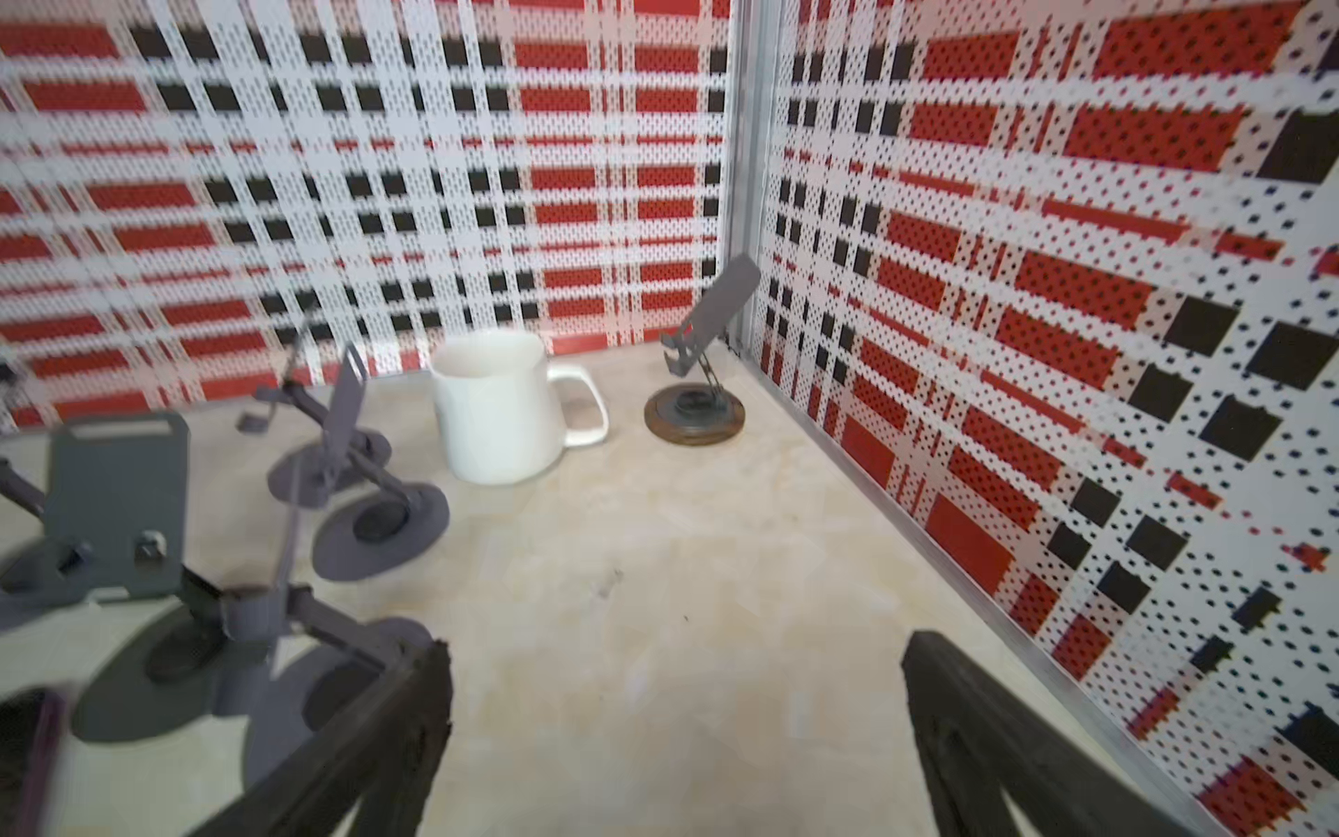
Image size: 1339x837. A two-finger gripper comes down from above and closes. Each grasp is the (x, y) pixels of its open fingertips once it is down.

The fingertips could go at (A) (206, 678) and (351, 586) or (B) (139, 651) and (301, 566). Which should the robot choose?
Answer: A

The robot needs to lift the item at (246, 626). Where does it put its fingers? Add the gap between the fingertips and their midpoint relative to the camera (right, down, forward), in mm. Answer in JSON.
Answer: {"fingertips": [[209, 675], [350, 581]], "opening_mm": 56, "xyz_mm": [-181, 93, 216]}

